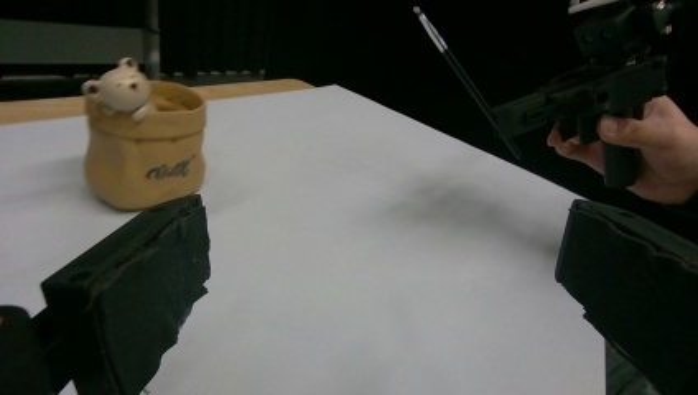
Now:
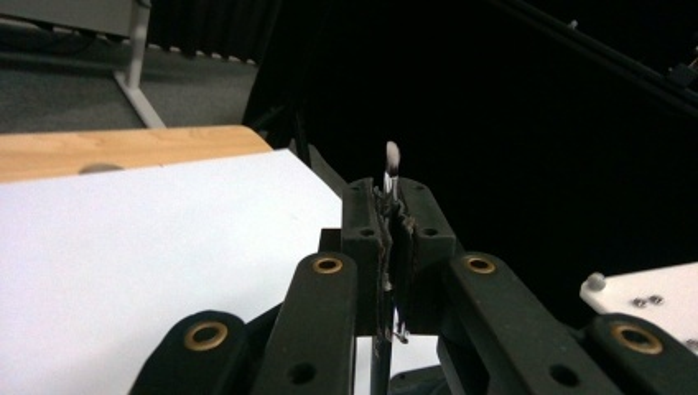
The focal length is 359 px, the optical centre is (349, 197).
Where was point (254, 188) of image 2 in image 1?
[326, 104]
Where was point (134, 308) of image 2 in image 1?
[294, 152]
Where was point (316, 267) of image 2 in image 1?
on the gripper
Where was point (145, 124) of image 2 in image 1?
hidden
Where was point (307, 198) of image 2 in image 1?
[364, 108]
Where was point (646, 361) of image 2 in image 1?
on the gripper
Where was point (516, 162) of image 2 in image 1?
[513, 84]
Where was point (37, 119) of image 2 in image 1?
hidden
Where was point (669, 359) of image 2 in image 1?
on the gripper
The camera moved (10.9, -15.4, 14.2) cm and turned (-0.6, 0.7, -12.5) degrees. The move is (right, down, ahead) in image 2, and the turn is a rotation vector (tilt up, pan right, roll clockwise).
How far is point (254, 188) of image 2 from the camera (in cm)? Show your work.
Match in image 1: (326, 104)
Lens distortion: small
With the camera's turn undone = (326, 104) rotated by (0.6, -0.7, 12.5) degrees = (343, 97)
Shift in y = 97 - 188 = -91 px
Pixels from centre = 97 - 197 = -100 px
Depth = (focal length · move down - pixels from centre · move ahead) / shift = (359 · (-15.4) - (-100) · 14.2) / (-91) = (-5528.6 - (-1420)) / (-91) = -4108.6 / (-91) = 45.1 cm
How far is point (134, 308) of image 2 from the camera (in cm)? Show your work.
Match in image 1: (294, 152)
Lens distortion: small
With the camera's turn undone = (294, 152) rotated by (0.6, -0.7, 12.5) degrees = (301, 137)
Shift in y = 137 - 308 = -171 px
Pixels from centre = 137 - 197 = -60 px
Depth = (focal length · move down - pixels from centre · move ahead) / shift = (359 · (-15.4) - (-60) · 14.2) / (-171) = (-5528.6 - (-852)) / (-171) = -4676.6 / (-171) = 27.3 cm
